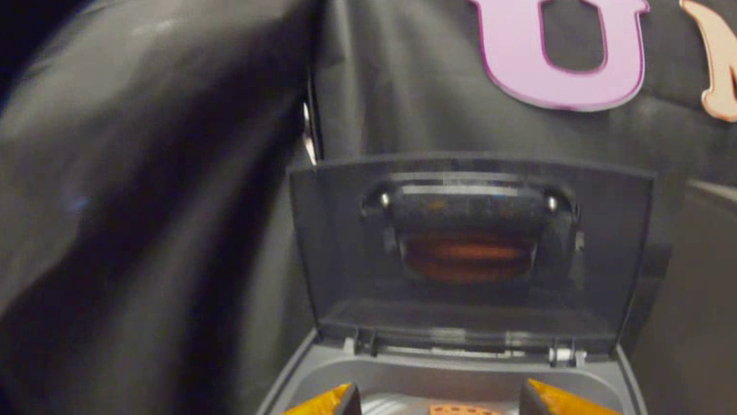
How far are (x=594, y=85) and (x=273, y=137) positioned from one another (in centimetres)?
47.4

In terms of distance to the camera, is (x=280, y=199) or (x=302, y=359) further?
(x=280, y=199)

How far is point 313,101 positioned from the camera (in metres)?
0.51

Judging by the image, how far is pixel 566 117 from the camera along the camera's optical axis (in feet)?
1.29

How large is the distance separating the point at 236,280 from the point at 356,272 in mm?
171

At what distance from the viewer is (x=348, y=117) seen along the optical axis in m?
0.50

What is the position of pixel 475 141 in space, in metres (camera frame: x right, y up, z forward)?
(0.155, 0.120, 0.458)

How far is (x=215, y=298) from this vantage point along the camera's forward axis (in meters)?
0.36

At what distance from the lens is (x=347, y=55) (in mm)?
472

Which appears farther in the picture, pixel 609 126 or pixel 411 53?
pixel 411 53

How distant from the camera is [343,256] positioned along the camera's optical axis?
36.1 centimetres

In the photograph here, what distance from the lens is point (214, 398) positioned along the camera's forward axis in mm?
321

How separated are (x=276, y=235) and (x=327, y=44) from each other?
35.8 centimetres

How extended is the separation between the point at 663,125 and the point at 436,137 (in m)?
0.37

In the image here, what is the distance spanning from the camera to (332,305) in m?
0.39

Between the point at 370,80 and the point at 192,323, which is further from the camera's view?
the point at 370,80

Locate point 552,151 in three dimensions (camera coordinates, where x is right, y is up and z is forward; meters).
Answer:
(0.264, 0.107, 0.415)

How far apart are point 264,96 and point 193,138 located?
12.7 cm

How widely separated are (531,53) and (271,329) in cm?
60.6

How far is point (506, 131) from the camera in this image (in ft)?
1.43

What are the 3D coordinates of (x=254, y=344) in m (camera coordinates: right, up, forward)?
(-0.177, -0.212, 0.406)
